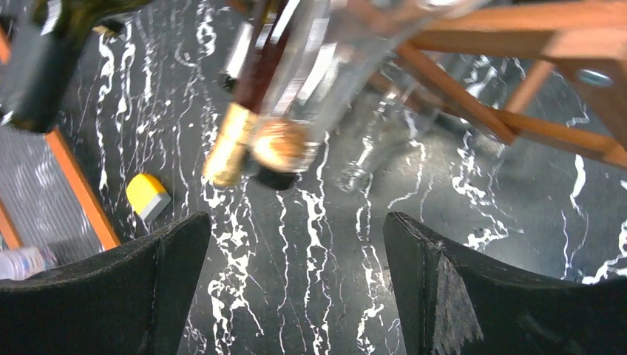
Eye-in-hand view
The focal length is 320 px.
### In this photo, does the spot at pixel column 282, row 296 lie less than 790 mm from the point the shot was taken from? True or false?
true

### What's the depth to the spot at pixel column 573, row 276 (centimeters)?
28.4

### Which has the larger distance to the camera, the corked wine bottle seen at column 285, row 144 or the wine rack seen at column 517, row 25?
corked wine bottle

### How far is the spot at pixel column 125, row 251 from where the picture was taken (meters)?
0.093

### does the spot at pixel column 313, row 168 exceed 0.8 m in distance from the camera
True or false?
false

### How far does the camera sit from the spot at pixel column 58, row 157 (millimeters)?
456

